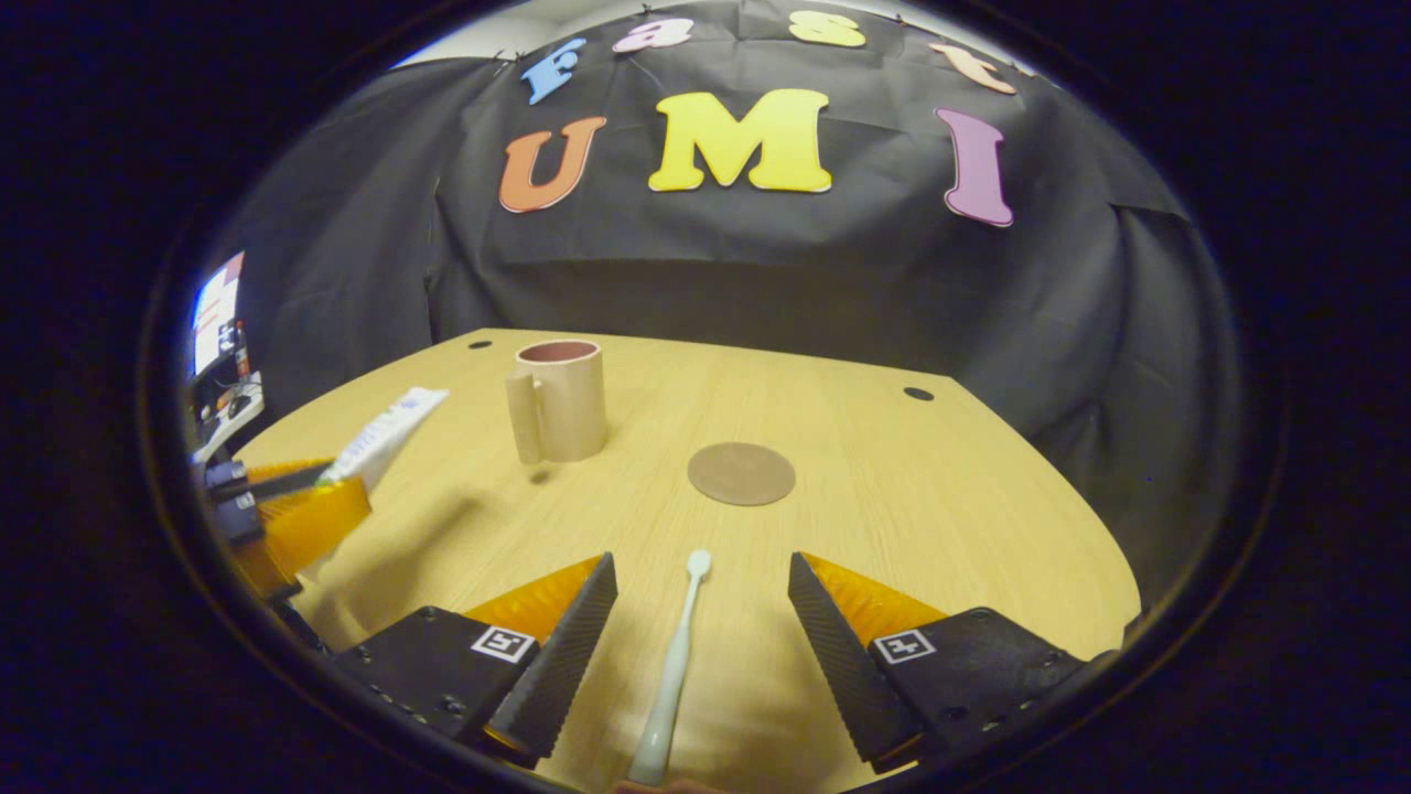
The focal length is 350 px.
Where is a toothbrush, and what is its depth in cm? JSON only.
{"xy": [672, 673], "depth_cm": 12.4}
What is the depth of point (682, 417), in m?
0.417
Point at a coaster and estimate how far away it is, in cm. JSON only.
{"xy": [741, 473], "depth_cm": 30.9}
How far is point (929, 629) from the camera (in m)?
0.065
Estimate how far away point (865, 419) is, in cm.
43.1
